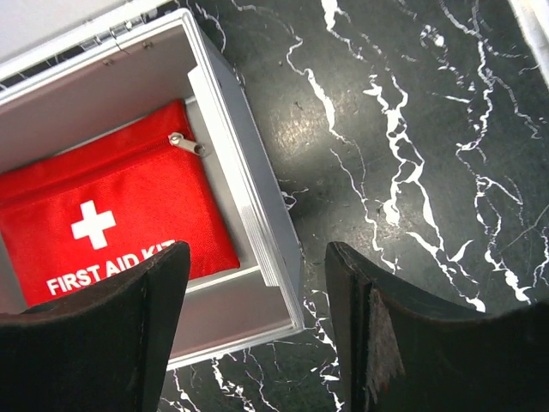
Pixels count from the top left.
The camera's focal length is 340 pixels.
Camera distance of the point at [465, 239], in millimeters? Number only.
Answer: 266
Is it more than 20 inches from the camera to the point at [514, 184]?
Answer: No.
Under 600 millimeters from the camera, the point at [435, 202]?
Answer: Yes.
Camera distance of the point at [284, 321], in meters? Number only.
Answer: 0.167
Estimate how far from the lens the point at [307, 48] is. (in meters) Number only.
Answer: 0.255
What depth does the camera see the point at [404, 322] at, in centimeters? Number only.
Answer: 6.5
